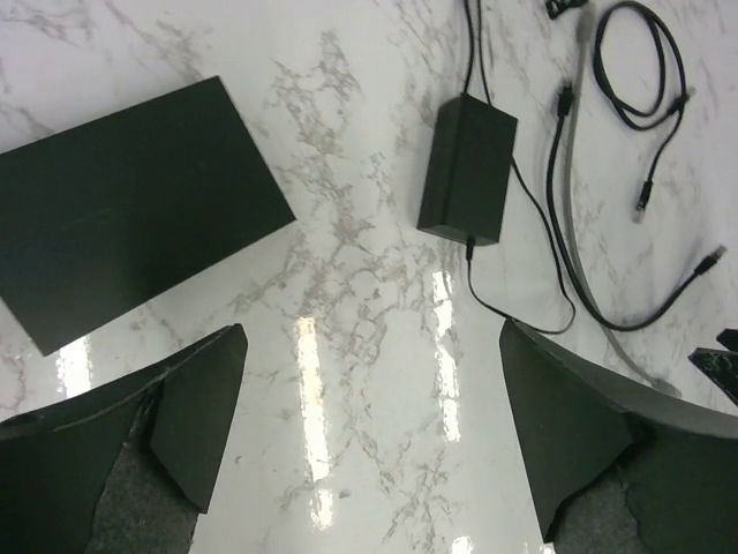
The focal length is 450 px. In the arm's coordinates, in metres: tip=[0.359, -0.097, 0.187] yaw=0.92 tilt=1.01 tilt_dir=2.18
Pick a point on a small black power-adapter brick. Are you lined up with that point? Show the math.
Small black power-adapter brick: pixel (469, 162)
Going straight down, the gripper lands at: (261, 321)
Gap right in the image ≈ 0.147 m
Gap up in the image ≈ 0.118 m
Image right, in the arm's axes = (cos(yaw), sin(yaw)) = (cos(0.92), sin(0.92)) = (0.606, 0.796)
Image up, in the arm's axes = (-sin(yaw), cos(yaw)) = (-0.796, 0.606)
Move = gap right × image right + gap up × image up = 0.147 × (0.606, 0.796) + 0.118 × (-0.796, 0.606) = (-0.005, 0.189) m
Target = tip + move = (0.359, -0.097) + (-0.005, 0.189) = (0.354, 0.092) m
Length of the move = √((-0.005)² + 0.189²) = 0.189 m
Lined up (within 0.02 m)? 0.189 ≥ 0.02, so no
